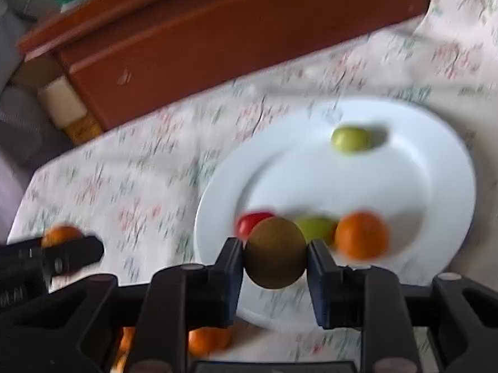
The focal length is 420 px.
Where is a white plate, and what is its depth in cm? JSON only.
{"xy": [418, 179], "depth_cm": 27.8}
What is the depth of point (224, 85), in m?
0.449
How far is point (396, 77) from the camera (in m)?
0.373
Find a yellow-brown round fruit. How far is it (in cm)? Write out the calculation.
Location: (276, 242)
Endpoints: (274, 217), (274, 289)
Size in pixels = 289 - 217 = 72 px
Physical size: about 2.5 cm
Depth = focal length * physical size / size in pixels = 420 * 2.5 / 72 = 14.6 cm
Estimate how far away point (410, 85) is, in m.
0.359
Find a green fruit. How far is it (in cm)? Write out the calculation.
Location: (350, 139)
Endpoints: (330, 139), (371, 139)
Size in pixels = 371 - 330 = 41 px
Physical size: about 3.1 cm
Depth = focal length * physical size / size in pixels = 420 * 3.1 / 41 = 31.8 cm
